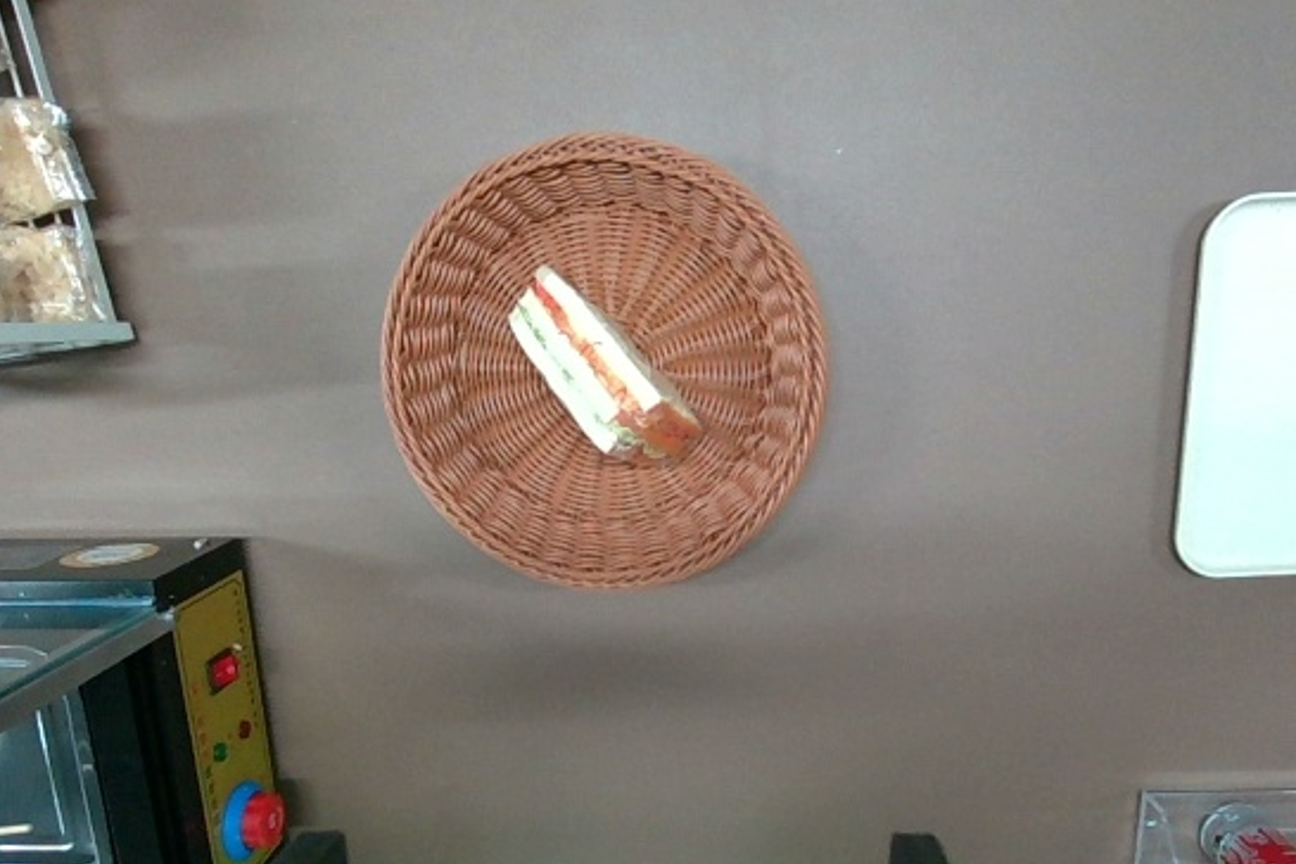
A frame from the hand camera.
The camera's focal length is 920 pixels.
### Please work out how wide the round woven basket is.
0.290 meters

### What's the distance to the round woven basket from the camera position?
0.648 meters

### Depth estimate for the triangular sandwich, please.
0.550 meters

